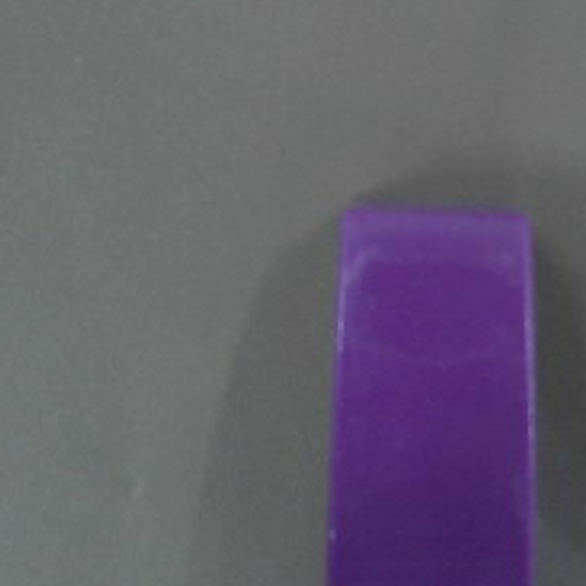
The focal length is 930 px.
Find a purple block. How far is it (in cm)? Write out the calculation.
Pixel: (435, 359)
Edges: (334, 440), (532, 446)
Size in the image = sqrt((532 - 334)^2 + (446 - 440)^2) = 198 px
Actual size ≈ 3.2 cm
Distance = focal length * actual size / size in the image = 930 * 3.2 / 198 = 15.0 cm
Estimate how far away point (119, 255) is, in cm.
17.5
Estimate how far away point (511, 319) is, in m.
0.157
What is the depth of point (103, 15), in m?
0.171
